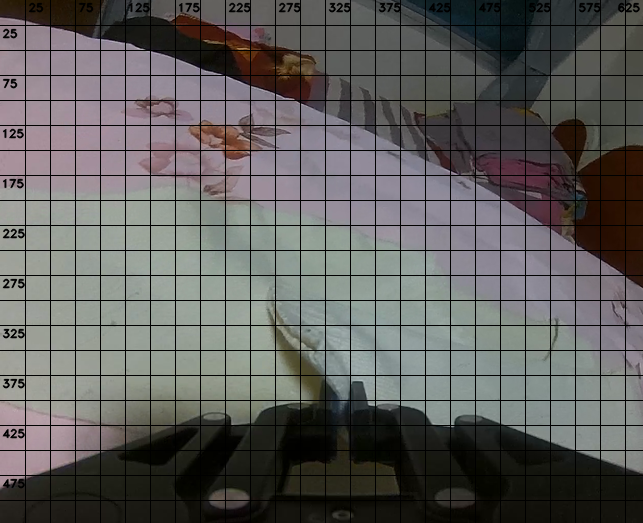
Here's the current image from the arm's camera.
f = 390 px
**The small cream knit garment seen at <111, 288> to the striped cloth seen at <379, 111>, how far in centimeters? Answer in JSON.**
{"result_cm": 152.3}

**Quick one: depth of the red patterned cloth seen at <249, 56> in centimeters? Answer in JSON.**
{"result_cm": 109.9}

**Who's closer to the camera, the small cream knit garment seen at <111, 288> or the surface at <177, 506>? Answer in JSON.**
{"result": "surface at <177, 506>"}

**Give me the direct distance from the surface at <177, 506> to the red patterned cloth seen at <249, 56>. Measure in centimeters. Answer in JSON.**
{"result_cm": 127.9}

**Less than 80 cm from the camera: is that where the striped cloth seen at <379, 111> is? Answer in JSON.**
{"result": false}

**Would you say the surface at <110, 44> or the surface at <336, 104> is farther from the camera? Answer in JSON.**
{"result": "surface at <336, 104>"}

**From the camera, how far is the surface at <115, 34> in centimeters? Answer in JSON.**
{"result_cm": 77.2}

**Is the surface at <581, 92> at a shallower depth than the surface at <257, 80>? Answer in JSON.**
{"result": false}

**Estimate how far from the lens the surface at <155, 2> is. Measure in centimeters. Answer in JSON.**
{"result_cm": 138.5}

